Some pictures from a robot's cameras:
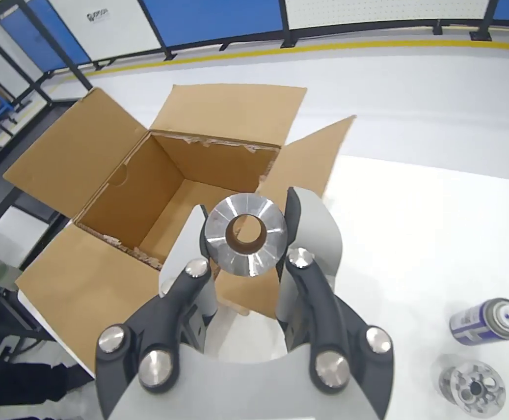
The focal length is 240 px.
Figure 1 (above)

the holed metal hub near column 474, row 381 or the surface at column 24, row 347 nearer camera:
the holed metal hub near column 474, row 381
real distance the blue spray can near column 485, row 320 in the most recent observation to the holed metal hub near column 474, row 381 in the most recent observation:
7.0 centimeters
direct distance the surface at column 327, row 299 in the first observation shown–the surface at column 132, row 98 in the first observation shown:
286.7 centimeters
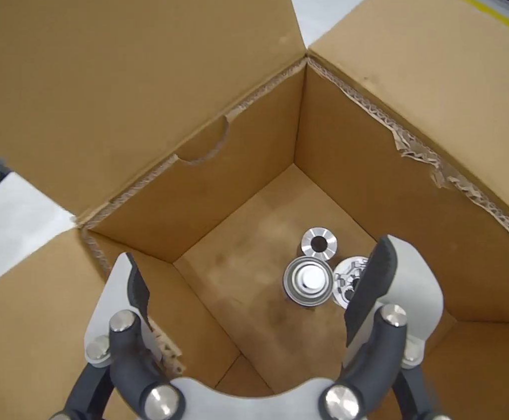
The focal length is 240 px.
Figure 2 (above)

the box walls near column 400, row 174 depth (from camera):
20.5 centimeters
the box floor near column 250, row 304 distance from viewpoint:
28.9 centimeters
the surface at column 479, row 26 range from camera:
18.1 centimeters
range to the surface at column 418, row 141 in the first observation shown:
124.7 centimeters
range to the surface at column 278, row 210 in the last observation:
32.7 centimeters
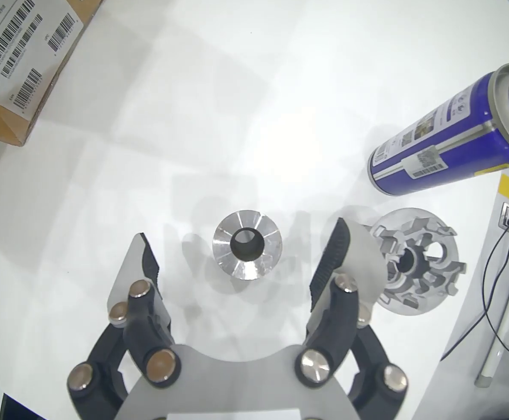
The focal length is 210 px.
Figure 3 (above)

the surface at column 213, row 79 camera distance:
17.4 centimeters
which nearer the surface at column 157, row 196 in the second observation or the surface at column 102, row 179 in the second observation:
the surface at column 102, row 179 in the second observation
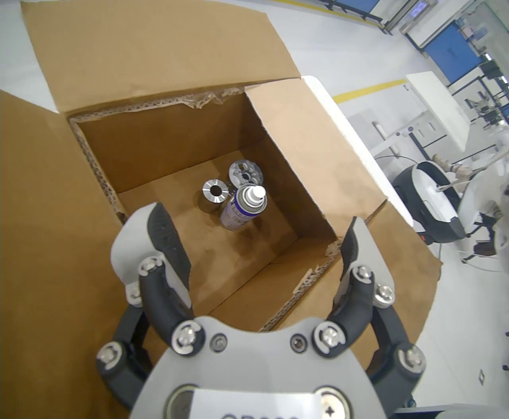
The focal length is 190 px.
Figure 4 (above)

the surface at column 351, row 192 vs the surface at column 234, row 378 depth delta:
20.9 centimeters
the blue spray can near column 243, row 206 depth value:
24.4 centimeters
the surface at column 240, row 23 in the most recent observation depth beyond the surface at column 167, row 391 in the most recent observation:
20.3 centimeters
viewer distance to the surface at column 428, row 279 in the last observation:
23.8 centimeters
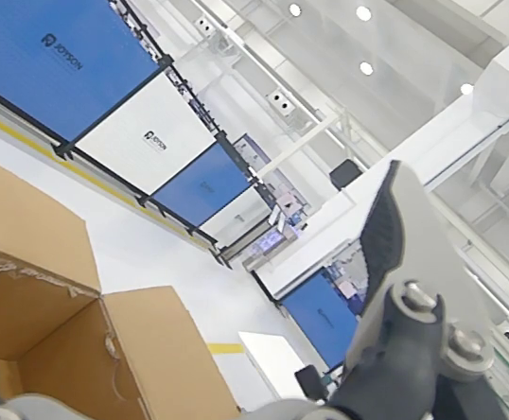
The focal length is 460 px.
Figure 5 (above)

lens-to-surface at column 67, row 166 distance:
344.8 centimeters
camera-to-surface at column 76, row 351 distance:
57.3 centimeters
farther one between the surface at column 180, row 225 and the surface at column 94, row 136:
the surface at column 180, row 225
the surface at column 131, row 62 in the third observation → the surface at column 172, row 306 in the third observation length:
21.3 centimeters
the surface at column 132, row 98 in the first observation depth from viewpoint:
236.0 centimeters
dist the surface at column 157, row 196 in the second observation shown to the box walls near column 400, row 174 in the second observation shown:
21.0 centimeters
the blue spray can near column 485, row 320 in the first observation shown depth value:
24.8 centimeters
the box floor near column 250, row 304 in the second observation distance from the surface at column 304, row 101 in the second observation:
23.5 centimeters
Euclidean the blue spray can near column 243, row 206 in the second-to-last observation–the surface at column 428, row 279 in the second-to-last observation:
26.2 centimeters
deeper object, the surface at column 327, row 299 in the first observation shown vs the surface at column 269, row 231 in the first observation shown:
the surface at column 269, row 231 in the first observation shown
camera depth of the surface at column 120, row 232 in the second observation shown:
20.9 centimeters
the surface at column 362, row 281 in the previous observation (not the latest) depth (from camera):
8.0 centimeters
